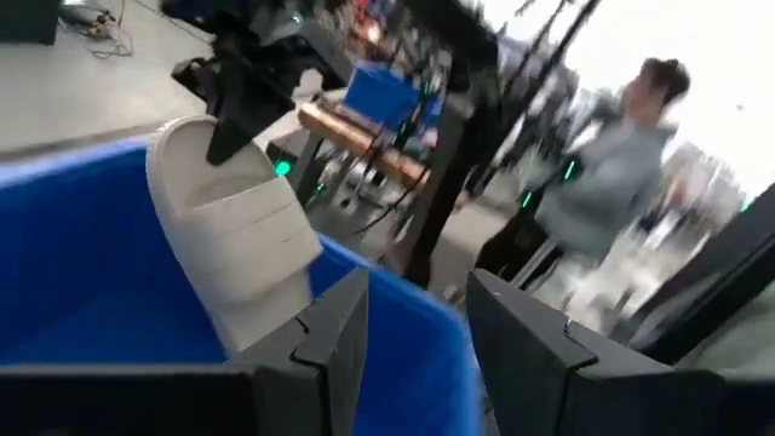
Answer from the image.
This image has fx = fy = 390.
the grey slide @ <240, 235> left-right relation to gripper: left
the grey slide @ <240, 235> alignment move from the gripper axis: left 12 centimeters; down 5 centimeters
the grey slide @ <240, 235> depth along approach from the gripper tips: 16 centimeters
